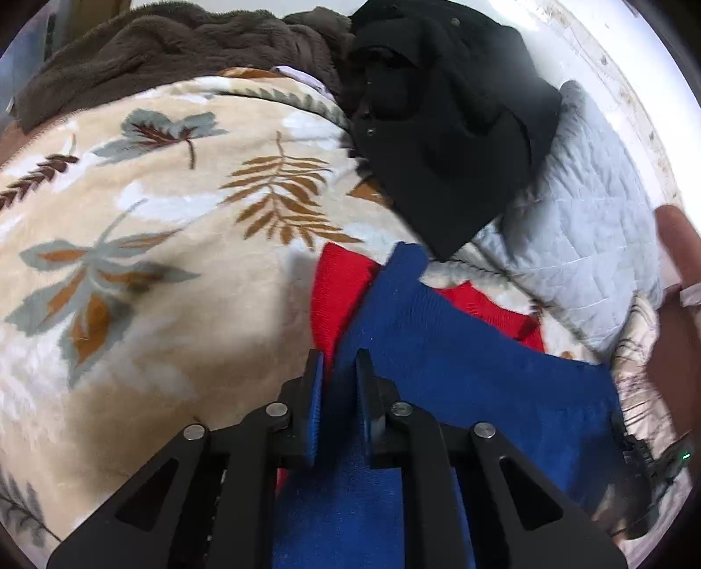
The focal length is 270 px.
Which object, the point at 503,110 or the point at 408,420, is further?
the point at 503,110

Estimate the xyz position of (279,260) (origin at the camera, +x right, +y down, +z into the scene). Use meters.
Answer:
(-0.053, -0.018, 0.199)

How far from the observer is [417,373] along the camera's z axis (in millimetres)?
168

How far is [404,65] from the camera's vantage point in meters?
0.268

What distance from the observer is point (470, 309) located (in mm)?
243

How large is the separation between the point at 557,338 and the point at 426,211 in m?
0.314

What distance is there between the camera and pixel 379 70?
0.283 m

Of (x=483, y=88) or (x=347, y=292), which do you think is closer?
(x=347, y=292)

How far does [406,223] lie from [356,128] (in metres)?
0.149

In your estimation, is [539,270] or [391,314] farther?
[539,270]

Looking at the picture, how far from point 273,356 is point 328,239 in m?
0.119

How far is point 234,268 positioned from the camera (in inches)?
6.90

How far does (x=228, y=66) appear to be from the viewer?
0.284 metres

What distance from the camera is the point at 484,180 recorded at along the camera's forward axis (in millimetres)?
261

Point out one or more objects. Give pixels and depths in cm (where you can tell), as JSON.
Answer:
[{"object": "black garment", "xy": [444, 130], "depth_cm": 25.8}, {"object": "cream leaf-patterned blanket", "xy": [166, 245], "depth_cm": 15.2}, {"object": "brown fleece", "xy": [174, 55]}]

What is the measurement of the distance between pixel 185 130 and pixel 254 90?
0.121 metres

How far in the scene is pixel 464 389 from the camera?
0.586 feet

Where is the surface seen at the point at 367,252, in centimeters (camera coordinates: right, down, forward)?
(1.5, -2.9, 25.0)
